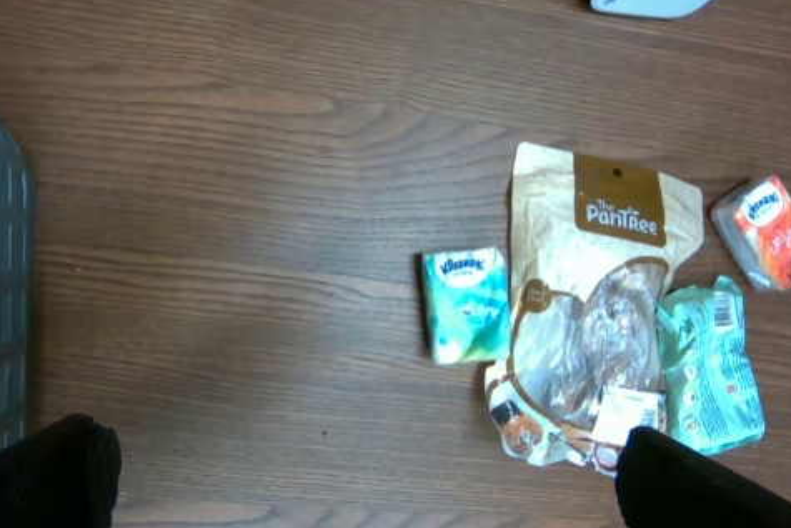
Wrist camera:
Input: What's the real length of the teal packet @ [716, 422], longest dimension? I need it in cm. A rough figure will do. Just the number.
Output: 12
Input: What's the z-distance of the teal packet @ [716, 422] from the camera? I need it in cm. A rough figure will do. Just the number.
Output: 39
